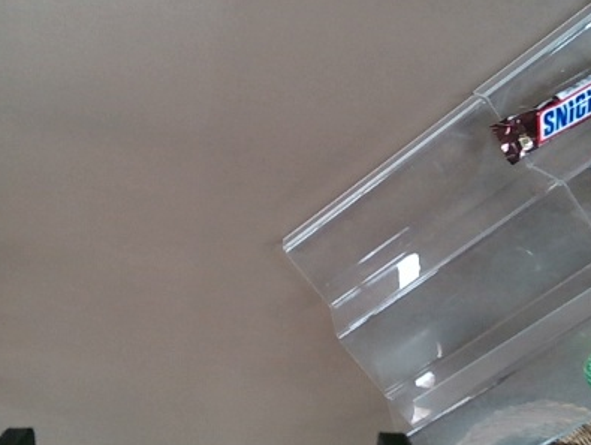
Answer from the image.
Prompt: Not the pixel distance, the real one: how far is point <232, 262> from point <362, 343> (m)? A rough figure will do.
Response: Estimated: 0.16 m.

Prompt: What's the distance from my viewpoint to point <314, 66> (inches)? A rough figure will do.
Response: That's 21 in.

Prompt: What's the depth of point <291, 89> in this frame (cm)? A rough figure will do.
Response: Roughly 55 cm.

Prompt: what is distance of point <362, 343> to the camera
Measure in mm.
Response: 617 mm from the camera.

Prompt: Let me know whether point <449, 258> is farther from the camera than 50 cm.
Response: yes

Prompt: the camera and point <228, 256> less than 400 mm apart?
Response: no

